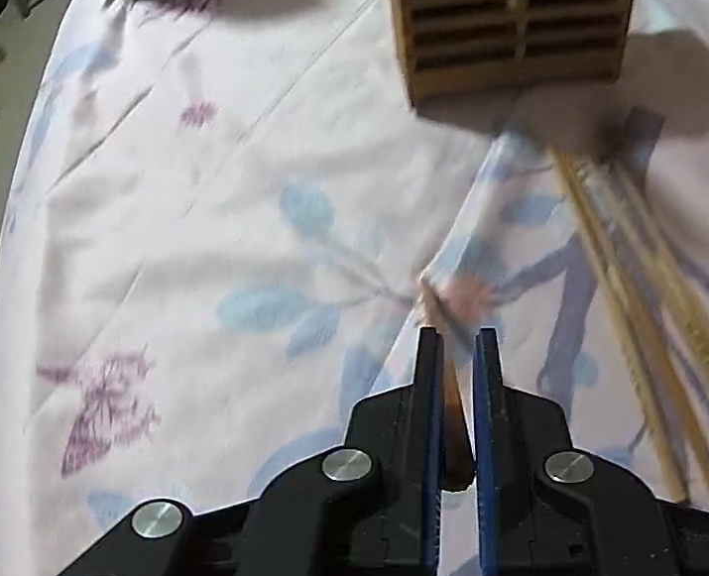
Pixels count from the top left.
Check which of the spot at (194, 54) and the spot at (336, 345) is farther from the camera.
The spot at (194, 54), it's more distant.

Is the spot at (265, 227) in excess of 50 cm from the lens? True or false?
false

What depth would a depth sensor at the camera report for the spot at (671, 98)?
Depth: 33.9 cm.

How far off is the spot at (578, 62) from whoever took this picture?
I'd estimate 33.9 cm.

